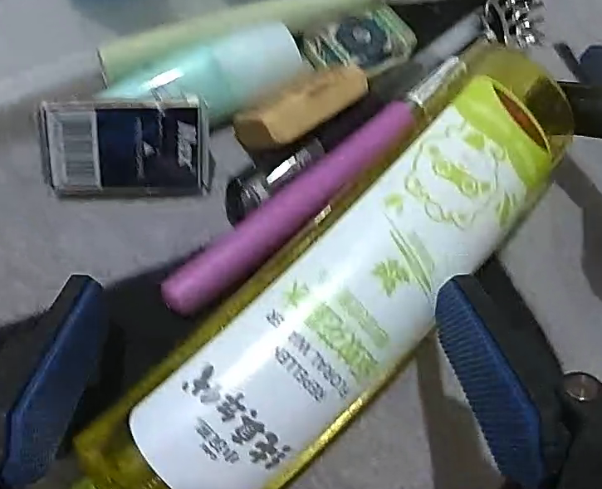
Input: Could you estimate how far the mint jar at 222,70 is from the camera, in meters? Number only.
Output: 0.152
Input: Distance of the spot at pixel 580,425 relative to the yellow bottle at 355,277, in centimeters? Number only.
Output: 6.2
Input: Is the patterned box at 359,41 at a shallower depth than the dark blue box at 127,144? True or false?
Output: False.
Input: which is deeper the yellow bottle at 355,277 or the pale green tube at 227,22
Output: pale green tube
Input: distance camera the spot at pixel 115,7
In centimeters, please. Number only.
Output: 14.1
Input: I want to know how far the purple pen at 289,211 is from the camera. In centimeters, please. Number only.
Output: 14.3
